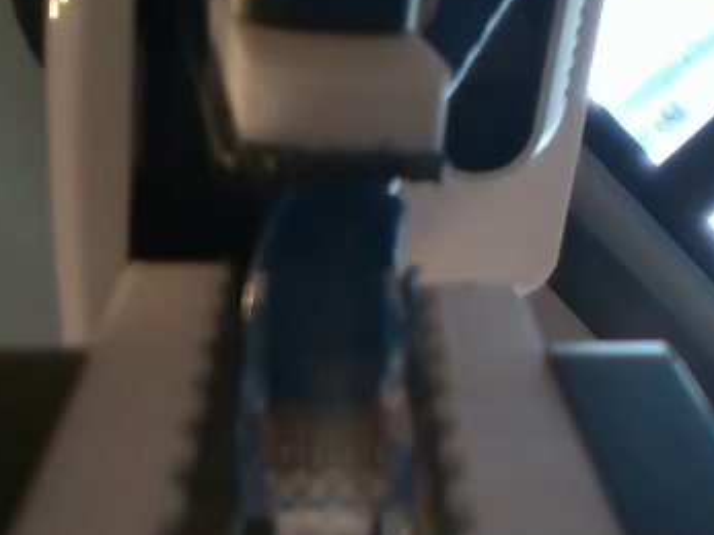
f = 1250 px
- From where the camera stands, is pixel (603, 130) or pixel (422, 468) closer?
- pixel (422, 468)
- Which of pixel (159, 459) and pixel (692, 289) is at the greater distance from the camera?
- pixel (692, 289)
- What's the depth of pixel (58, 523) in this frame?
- approx. 0.08 m
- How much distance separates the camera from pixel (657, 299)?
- approx. 2.27 m
